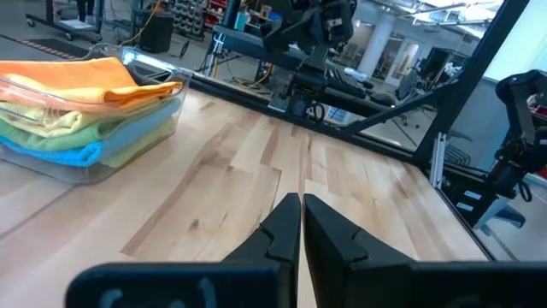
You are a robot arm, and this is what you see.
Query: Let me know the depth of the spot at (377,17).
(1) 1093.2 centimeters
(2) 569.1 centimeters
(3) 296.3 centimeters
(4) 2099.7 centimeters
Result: (3) 296.3 centimeters
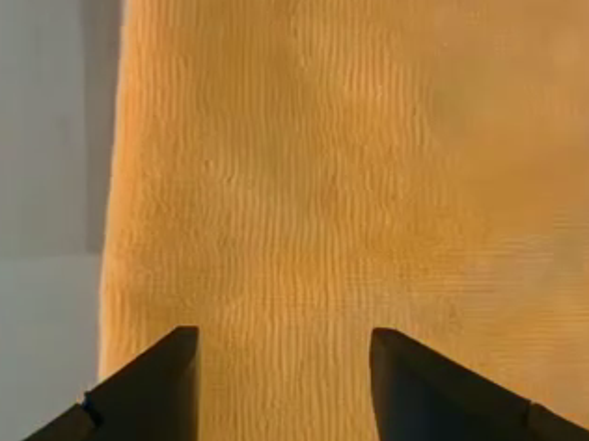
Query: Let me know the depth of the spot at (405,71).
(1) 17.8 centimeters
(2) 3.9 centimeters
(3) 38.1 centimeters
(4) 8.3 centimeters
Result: (1) 17.8 centimeters
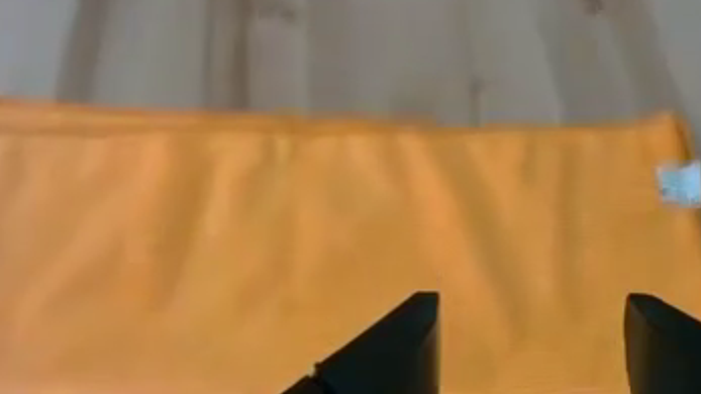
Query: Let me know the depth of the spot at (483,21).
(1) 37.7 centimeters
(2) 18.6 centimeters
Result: (1) 37.7 centimeters
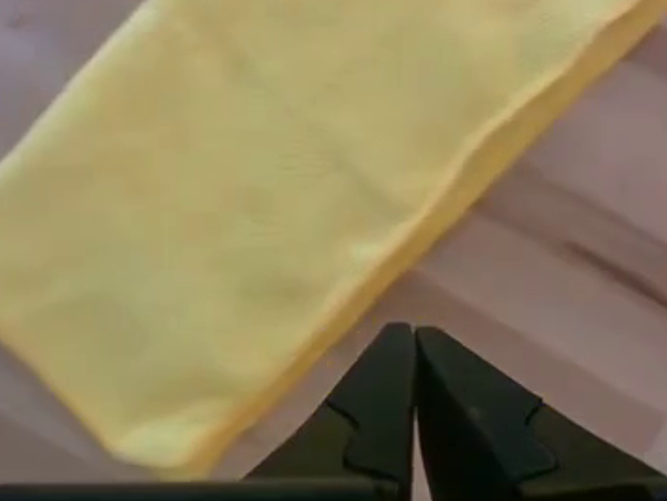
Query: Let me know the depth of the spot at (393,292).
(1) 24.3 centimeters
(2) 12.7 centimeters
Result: (1) 24.3 centimeters
